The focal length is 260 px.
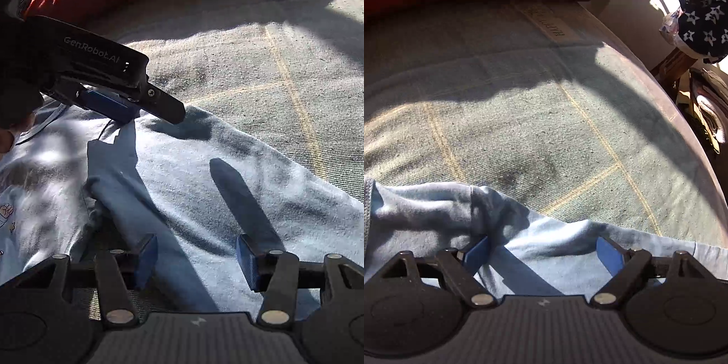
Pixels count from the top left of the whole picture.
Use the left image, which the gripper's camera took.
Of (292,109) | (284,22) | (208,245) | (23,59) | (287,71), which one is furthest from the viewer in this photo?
(284,22)

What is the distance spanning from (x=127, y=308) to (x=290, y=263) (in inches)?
2.28

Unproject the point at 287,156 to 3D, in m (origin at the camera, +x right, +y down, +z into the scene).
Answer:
(0.075, -0.018, 0.177)

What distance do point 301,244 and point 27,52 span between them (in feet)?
0.64

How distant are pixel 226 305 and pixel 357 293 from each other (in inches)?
3.75

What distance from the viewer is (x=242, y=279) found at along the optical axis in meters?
0.14

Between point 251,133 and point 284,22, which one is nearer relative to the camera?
point 251,133

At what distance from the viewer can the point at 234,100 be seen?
219 mm

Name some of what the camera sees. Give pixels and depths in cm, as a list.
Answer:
- shirt [242, 184]: 17.5 cm

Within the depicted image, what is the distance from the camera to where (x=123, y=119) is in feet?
0.79

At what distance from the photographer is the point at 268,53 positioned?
238 mm

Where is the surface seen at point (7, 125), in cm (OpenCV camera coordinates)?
(-11.7, -3.7, 14.5)

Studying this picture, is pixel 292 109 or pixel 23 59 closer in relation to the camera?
pixel 23 59

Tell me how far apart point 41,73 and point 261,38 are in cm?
23.3

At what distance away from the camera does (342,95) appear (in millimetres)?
185

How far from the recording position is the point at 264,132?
193mm

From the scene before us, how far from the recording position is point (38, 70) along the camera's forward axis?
127 mm

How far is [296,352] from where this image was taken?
42 mm
